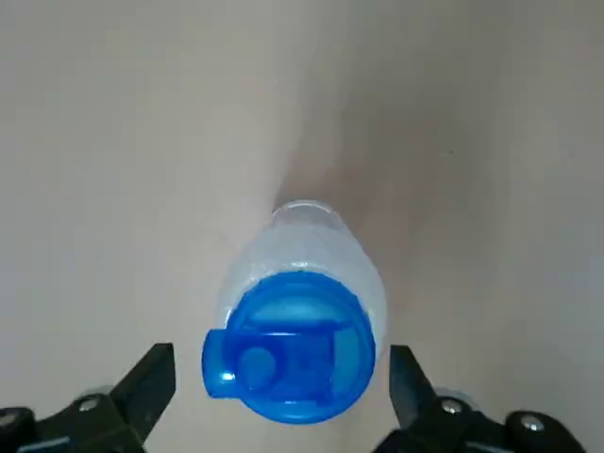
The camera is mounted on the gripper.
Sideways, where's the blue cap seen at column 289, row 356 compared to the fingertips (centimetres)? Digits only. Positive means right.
0.3
